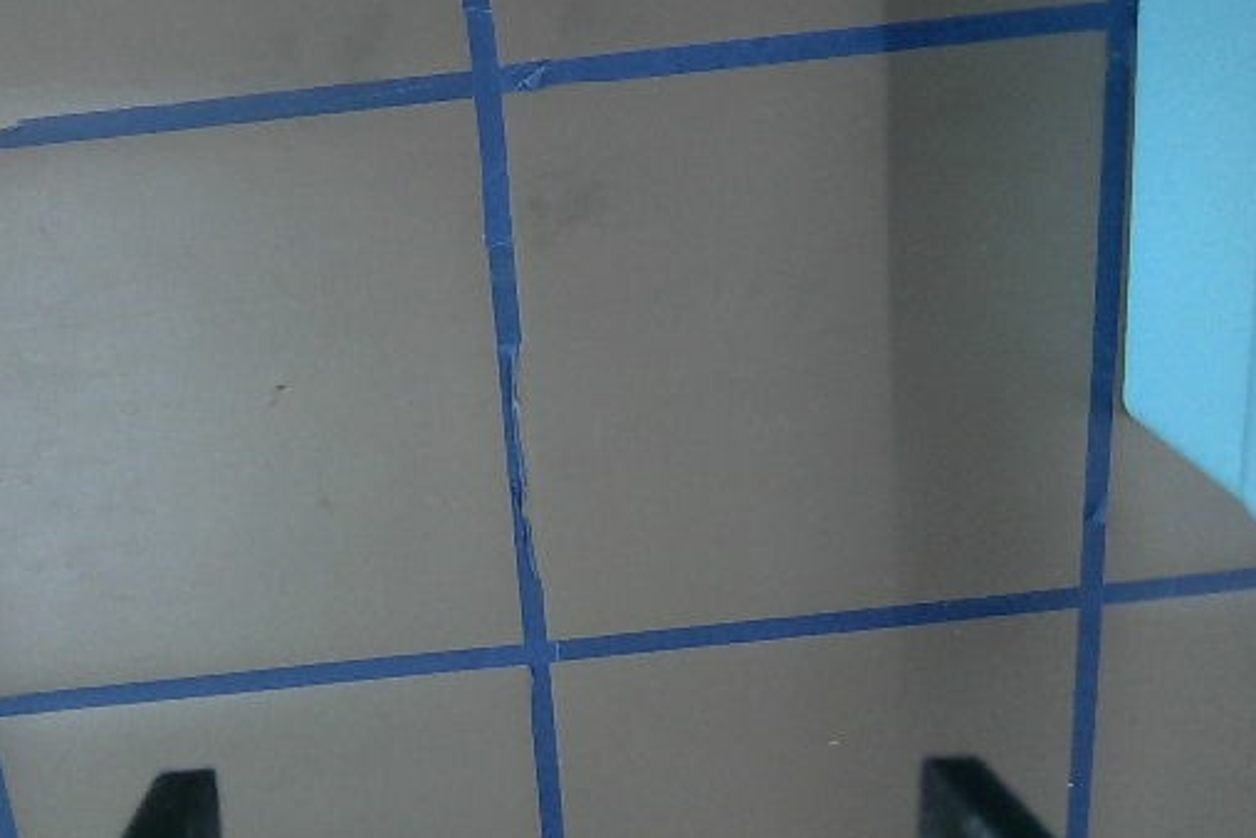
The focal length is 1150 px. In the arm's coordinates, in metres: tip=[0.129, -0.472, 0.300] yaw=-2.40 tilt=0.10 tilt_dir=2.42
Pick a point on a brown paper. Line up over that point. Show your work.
Brown paper: at (498, 401)
Where the gripper would land: (500, 357)
Gap right in the picture ≈ -0.001 m
Gap up in the picture ≈ -0.019 m
Picture right, in the arm's axes = (cos(yaw), sin(yaw)) = (cos(-2.40), sin(-2.40)) = (-0.737, -0.675)
Picture up, in the arm's axes = (-sin(yaw), cos(yaw)) = (0.675, -0.737)
Move = gap right × picture right + gap up × picture up = -0.001 × (-0.737, -0.675) + (-0.019) × (0.675, -0.737) = (-0.012, 0.015) m
Goal = tip + move = (0.129, -0.472) + (-0.012, 0.015) = (0.117, -0.457) m
Length of the move = √((-0.012)² + 0.015²) = 0.019 m
Lined up before moving (within 0.02 m)? 0.019 < 0.02, so yes
